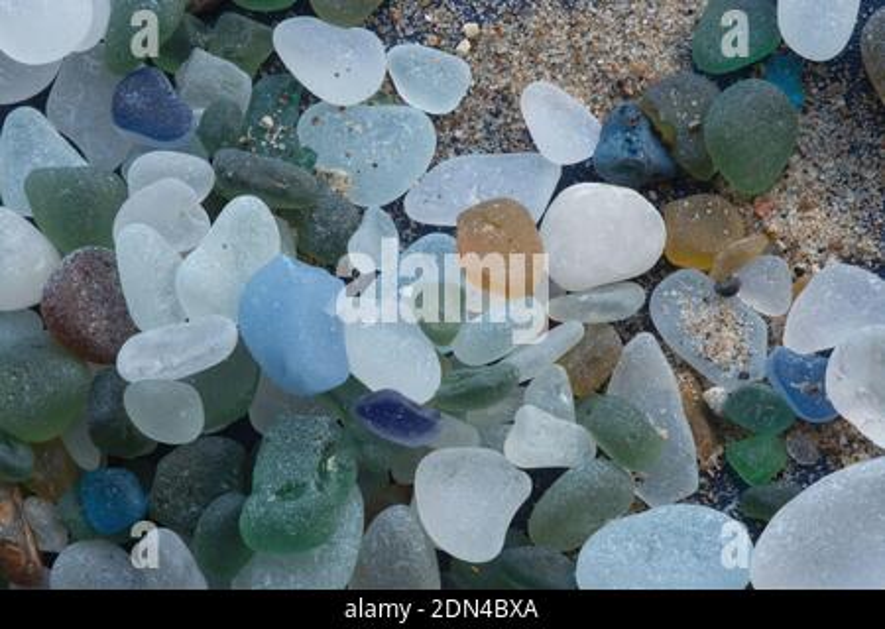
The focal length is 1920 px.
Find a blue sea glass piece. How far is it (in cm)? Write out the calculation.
Position in the image: (295, 327)
Edges: (274, 260), (317, 394)
Span in the image = √((317 - 274)² + (394 - 260)²) = 141 px
Real span ≈ 2.2 cm
Depth = focal length × real span / span in the image = 1920 × 2.2 / 141 = 30.0 cm
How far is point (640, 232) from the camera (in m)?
0.324
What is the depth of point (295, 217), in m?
0.324
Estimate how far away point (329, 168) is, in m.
0.331
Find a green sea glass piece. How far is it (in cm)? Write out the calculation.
Position in the image: (297, 486)
Edges: (270, 553), (325, 417)
Span in the image = √((325 - 270)² + (553 - 417)²) = 147 px
Real span ≈ 2.3 cm
Depth = focal length × real span / span in the image = 1920 × 2.3 / 147 = 30.0 cm
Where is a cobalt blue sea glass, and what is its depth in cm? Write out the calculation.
Position in the image: (398, 419)
Edges: (356, 403), (437, 433)
Span in the image = √((437 - 356)² + (433 - 403)²) = 86 px
Real span ≈ 1.4 cm
Depth = focal length × real span / span in the image = 1920 × 1.4 / 86 = 31.3 cm
